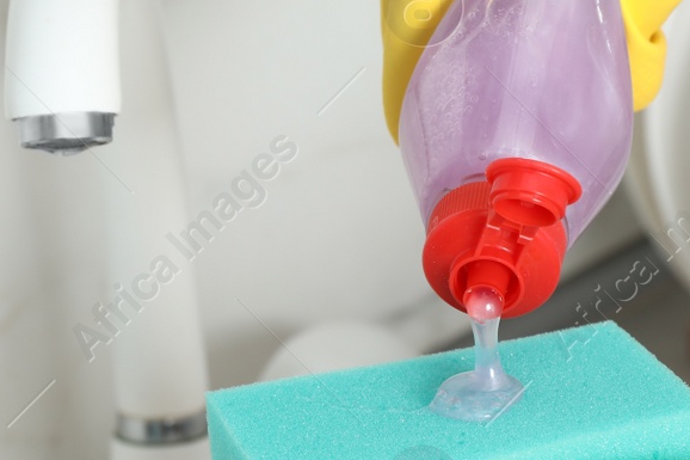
the red bottle cap near (500,234) - width:
1.1 inches
